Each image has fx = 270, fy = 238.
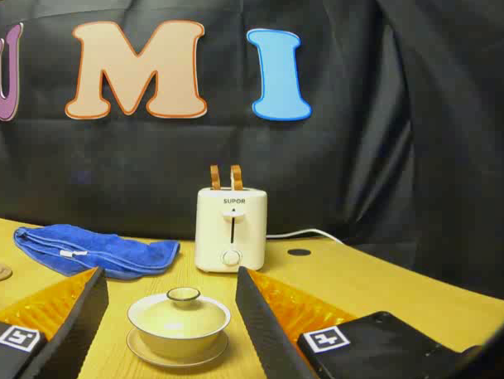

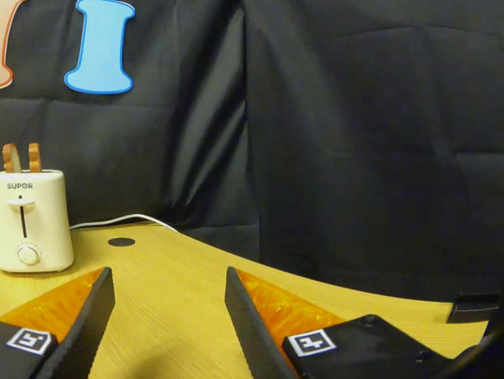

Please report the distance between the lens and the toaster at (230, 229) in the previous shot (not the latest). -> roughly 18.8 inches
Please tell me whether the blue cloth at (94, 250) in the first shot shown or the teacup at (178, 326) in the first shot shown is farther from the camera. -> the blue cloth
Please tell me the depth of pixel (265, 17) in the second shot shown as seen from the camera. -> roughly 28.6 inches
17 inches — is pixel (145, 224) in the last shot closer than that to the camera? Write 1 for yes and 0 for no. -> 0
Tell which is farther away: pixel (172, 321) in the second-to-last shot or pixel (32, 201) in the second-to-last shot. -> pixel (32, 201) in the second-to-last shot
